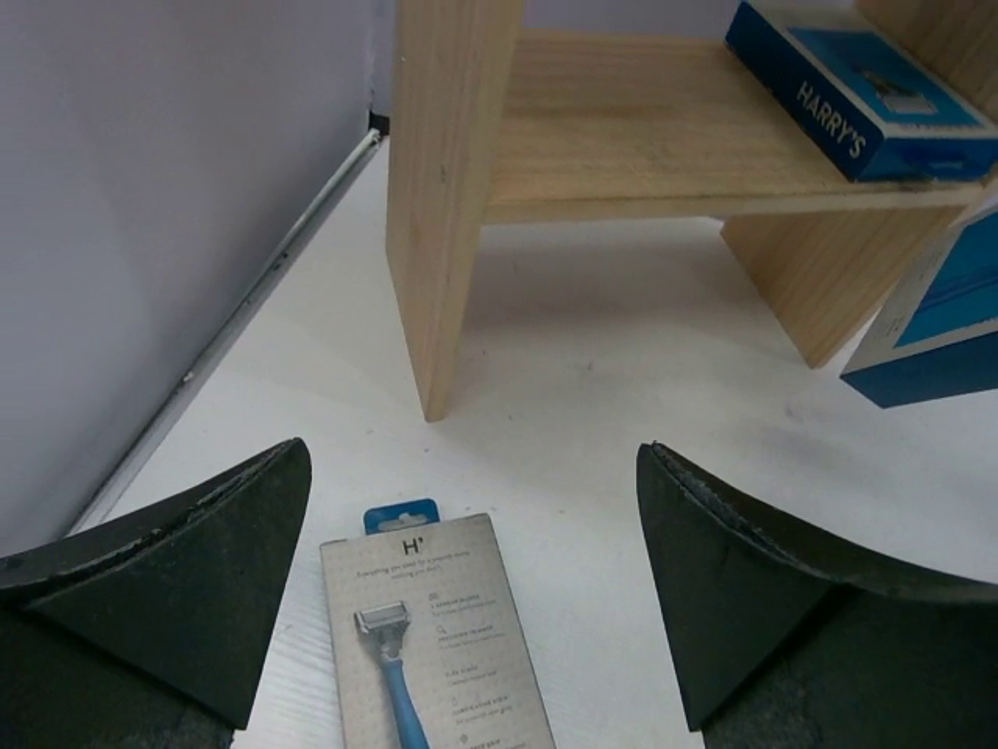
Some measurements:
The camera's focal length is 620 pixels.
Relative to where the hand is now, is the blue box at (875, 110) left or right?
Right

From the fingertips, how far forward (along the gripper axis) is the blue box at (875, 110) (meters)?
About 0.307 meters

